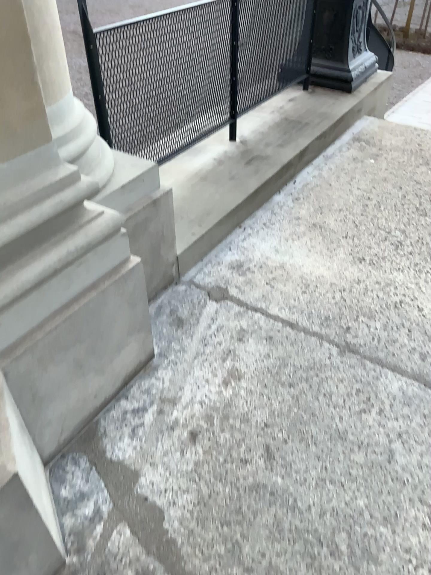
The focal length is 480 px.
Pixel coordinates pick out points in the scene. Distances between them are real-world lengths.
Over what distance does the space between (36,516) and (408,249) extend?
204 centimetres

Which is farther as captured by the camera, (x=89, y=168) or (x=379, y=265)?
(x=379, y=265)

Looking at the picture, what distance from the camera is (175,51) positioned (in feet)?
7.58

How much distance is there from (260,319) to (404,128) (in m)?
2.51

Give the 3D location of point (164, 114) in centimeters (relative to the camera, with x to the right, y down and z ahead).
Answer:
(-25, -84, 240)

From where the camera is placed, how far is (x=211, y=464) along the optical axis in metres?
1.52

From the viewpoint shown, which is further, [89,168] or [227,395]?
[227,395]

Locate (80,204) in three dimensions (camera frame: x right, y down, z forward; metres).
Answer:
(-0.38, -0.22, 1.38)

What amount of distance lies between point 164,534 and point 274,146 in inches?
94.3

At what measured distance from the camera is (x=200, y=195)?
2590 millimetres

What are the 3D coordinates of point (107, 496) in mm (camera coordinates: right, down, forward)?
(-321, 646, 1441)

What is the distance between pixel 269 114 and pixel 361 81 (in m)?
1.11

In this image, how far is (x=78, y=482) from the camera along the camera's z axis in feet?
4.84

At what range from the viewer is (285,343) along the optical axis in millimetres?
1924

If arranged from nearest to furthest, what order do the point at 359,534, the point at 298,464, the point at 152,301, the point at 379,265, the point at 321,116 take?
the point at 359,534
the point at 298,464
the point at 152,301
the point at 379,265
the point at 321,116

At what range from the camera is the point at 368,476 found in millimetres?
1480

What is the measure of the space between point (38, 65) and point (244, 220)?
1.46 m

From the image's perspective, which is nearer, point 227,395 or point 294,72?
point 227,395

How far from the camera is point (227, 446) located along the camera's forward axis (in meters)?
1.57

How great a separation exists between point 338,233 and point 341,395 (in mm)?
1083

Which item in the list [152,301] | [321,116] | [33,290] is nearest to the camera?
[33,290]

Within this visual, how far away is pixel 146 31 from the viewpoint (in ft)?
6.84

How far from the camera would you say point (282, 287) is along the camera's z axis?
2199 millimetres
